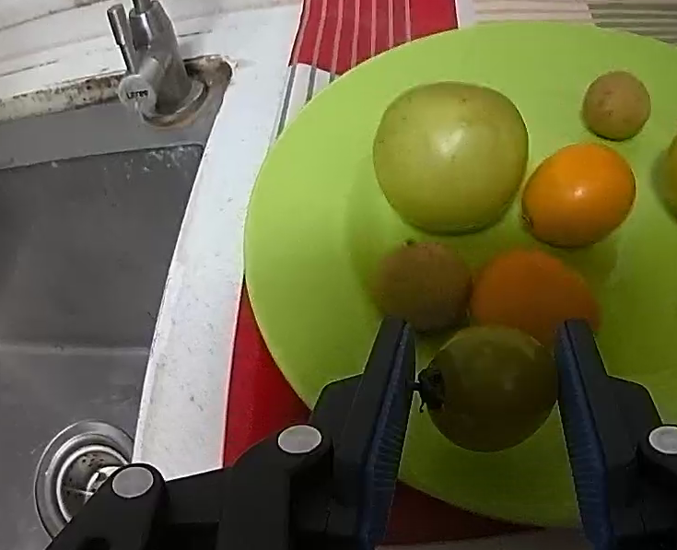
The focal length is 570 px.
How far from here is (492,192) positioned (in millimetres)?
164

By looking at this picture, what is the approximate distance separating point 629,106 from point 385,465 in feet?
0.560

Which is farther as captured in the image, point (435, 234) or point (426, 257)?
point (435, 234)

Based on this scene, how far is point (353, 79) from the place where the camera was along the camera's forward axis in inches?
8.96

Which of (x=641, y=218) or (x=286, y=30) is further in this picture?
(x=286, y=30)

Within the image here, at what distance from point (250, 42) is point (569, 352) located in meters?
0.269

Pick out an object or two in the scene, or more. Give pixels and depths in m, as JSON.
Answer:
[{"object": "lime-green plate", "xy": [675, 53], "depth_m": 0.210}]

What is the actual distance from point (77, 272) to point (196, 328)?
22.4 centimetres

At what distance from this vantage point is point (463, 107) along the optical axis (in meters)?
0.161

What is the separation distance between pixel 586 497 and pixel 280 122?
190 mm

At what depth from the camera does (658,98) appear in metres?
0.205

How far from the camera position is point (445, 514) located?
0.449 ft

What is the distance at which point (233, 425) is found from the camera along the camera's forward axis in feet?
0.501

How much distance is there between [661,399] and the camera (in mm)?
135

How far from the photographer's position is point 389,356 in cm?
10.7

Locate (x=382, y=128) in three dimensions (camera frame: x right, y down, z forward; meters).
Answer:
(0.013, -0.045, 0.170)

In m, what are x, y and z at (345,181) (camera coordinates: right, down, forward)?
(0.002, -0.033, 0.201)

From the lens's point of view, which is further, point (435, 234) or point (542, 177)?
point (435, 234)
